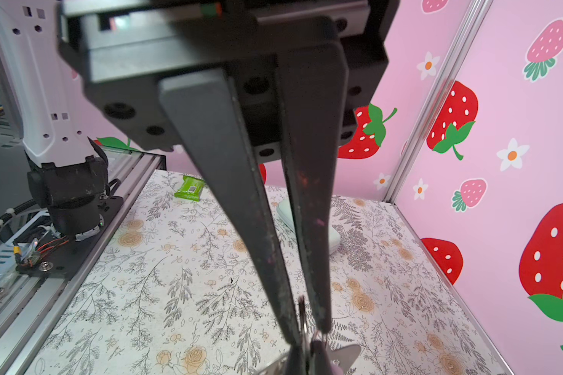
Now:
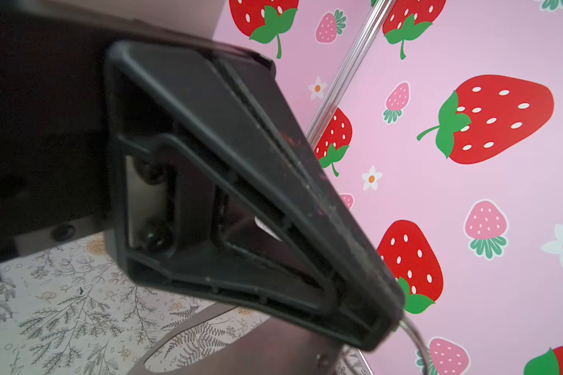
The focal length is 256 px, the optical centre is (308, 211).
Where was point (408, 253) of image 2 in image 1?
out of view
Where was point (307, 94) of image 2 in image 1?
[416, 75]
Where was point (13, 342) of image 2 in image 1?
[193, 316]
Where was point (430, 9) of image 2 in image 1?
out of view
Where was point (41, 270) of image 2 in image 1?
[206, 263]
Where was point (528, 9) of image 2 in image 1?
out of view
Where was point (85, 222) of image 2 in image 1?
moved
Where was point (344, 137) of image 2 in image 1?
[468, 112]
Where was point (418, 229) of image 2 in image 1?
out of view
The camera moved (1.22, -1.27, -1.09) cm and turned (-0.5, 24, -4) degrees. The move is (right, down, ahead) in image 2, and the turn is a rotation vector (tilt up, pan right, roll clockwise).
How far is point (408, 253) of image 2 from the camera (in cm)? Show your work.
In image 1: out of view, so can't triangulate
Depth ≈ 56.3 cm
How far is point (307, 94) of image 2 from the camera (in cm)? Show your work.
In image 1: (416, 75)
Lens distortion: small, but non-square pixels can throw off triangulation
Depth ≈ 77.4 cm
